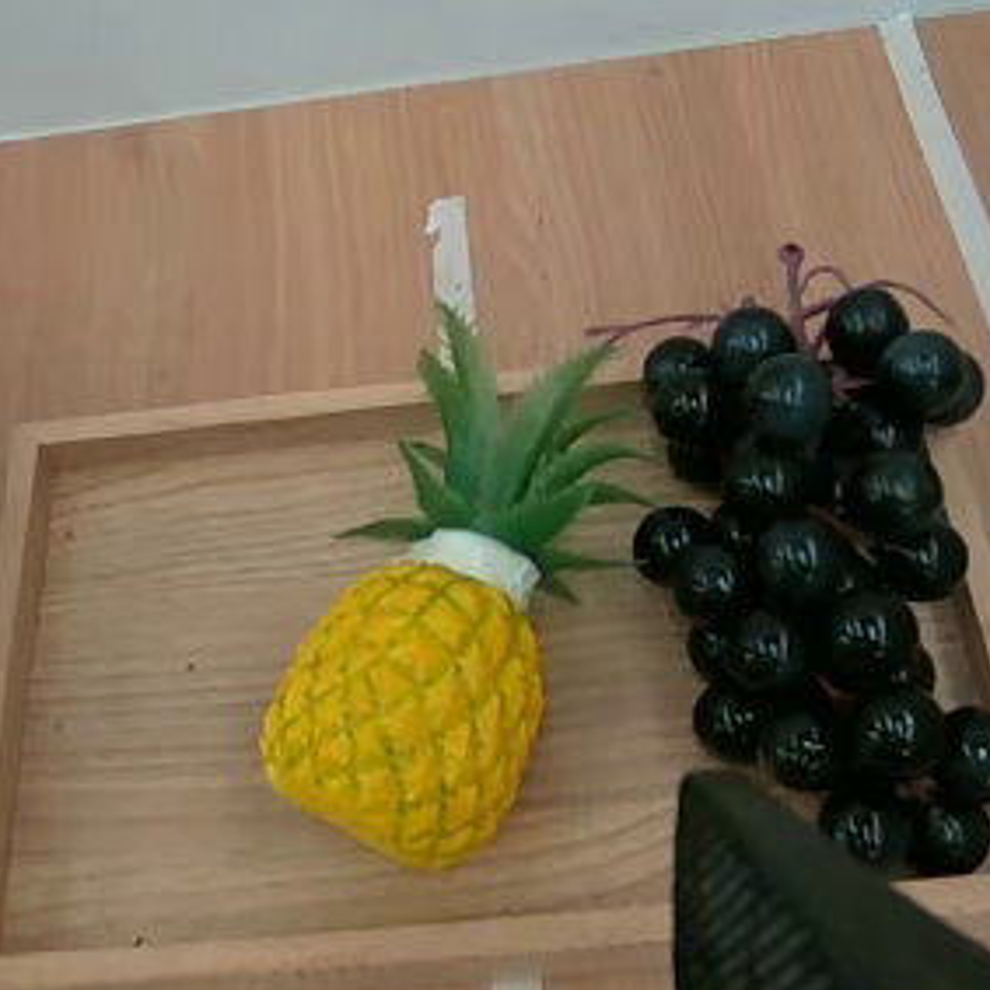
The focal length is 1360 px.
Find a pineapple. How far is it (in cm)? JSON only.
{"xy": [407, 711], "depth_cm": 29.0}
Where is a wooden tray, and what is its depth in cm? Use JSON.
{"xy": [134, 858], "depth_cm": 33.7}
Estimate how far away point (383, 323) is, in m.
0.432
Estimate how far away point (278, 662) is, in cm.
36.3
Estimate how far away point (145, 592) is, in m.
0.379
